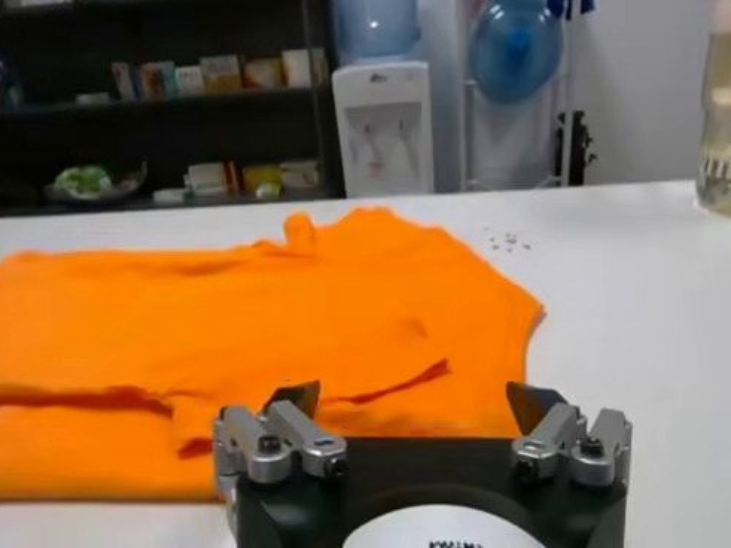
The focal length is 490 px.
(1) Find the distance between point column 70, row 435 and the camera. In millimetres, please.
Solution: Roughly 286 mm from the viewpoint.
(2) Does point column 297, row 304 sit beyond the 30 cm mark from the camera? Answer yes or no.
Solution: yes
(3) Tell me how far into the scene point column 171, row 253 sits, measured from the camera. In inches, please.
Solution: Estimated at 20 in.
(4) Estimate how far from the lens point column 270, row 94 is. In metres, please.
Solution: It's about 1.66 m away.
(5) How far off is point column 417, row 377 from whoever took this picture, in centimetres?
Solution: 30 cm from the camera.
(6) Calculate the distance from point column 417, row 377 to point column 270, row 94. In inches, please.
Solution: Roughly 61 in.
